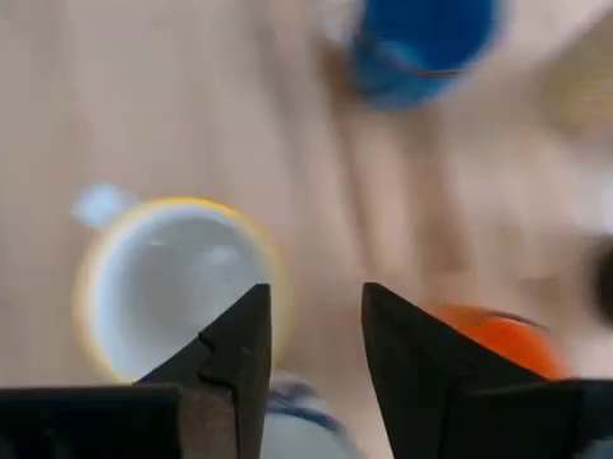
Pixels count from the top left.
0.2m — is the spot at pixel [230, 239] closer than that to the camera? Nope.
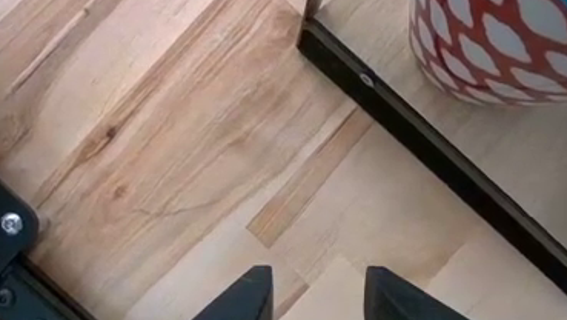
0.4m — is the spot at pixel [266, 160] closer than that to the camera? Yep.
